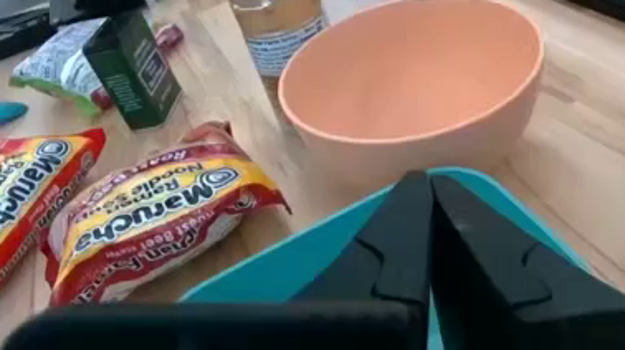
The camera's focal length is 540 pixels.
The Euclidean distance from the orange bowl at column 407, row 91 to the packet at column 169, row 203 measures 169 millimeters.
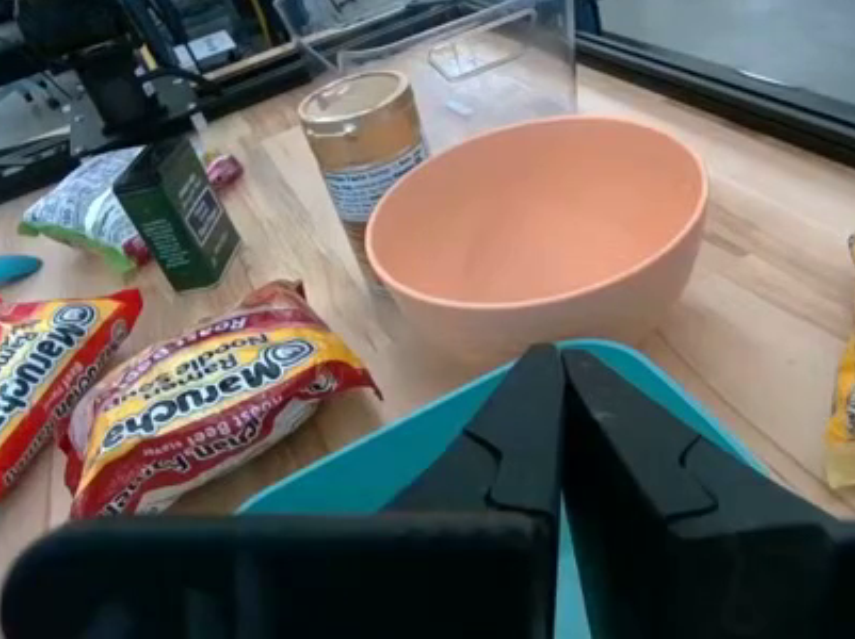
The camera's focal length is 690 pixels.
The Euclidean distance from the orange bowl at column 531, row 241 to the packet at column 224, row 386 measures 169 millimeters.
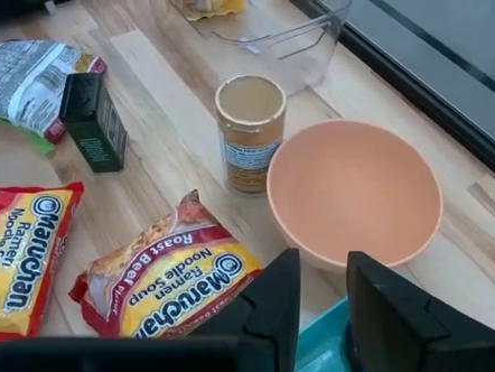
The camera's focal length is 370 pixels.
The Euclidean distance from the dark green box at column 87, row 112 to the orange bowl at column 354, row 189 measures 255 millimeters.
